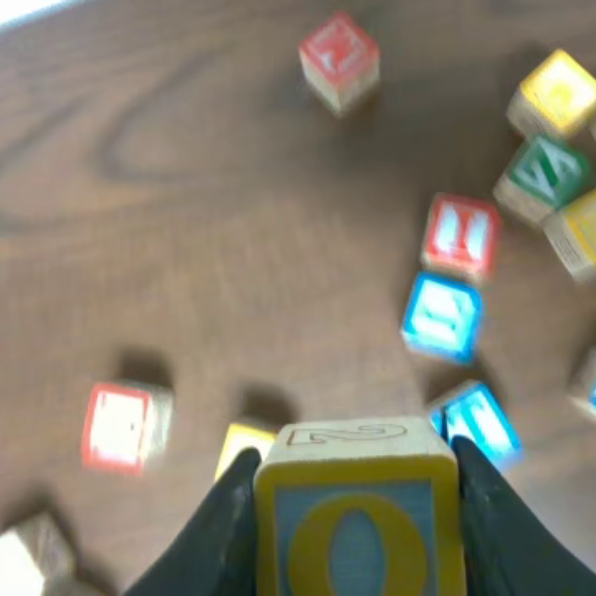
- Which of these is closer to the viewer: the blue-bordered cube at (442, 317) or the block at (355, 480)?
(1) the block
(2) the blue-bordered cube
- (1)
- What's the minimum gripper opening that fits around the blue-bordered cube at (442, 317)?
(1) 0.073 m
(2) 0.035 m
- (2)
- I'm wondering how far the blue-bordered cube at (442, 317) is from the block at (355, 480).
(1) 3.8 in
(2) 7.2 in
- (2)
